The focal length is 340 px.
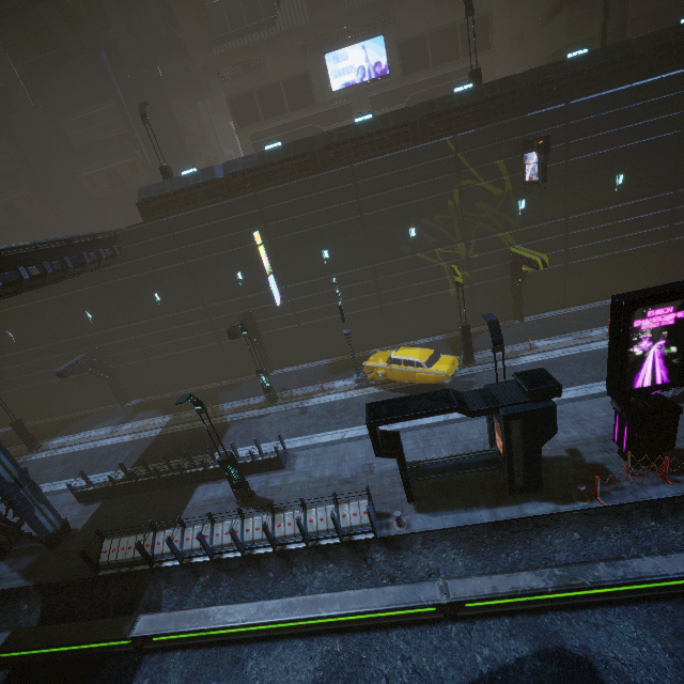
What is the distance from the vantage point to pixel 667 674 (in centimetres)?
782

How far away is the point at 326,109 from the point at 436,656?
124ft

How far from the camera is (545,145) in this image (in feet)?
55.2

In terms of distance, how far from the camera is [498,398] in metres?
10.9

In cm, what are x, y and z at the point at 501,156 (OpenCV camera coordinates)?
(914, -1061, 1956)

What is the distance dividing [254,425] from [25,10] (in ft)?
122

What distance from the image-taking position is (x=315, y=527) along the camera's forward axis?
1196 centimetres

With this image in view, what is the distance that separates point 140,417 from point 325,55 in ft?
110

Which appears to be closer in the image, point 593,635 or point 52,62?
point 593,635

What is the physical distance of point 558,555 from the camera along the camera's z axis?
1039 centimetres

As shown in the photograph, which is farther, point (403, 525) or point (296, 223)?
point (296, 223)

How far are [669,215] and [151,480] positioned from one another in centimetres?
3222

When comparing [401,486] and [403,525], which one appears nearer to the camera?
[403,525]

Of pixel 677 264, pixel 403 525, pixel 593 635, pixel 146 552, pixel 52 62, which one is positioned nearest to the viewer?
pixel 593 635

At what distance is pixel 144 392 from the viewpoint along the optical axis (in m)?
27.2

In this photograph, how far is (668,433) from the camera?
10.8 metres

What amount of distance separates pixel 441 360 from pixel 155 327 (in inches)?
787

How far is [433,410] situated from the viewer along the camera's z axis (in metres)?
10.7

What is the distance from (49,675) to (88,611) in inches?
68.4

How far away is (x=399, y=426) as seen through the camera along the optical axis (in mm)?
16281

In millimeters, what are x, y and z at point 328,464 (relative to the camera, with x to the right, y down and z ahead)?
(-593, 5434, 15188)

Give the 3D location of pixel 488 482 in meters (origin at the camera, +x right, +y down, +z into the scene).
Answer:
(5.28, 5.05, 12.30)

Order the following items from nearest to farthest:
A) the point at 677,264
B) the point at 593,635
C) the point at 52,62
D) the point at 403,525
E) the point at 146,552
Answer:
the point at 593,635
the point at 403,525
the point at 146,552
the point at 677,264
the point at 52,62
